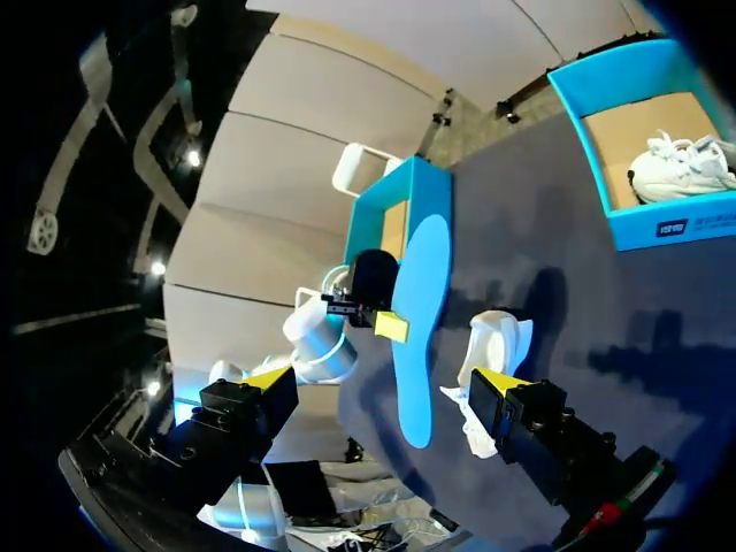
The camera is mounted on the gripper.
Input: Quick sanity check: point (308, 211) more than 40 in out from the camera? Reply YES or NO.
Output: YES
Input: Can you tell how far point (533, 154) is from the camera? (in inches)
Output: About 16.1 in.
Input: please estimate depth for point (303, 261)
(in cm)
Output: It's roughly 181.9 cm from the lens.
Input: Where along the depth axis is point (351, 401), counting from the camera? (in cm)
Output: Close to 92.3 cm.
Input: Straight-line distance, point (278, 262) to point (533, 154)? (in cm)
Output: That's roughly 171.4 cm.
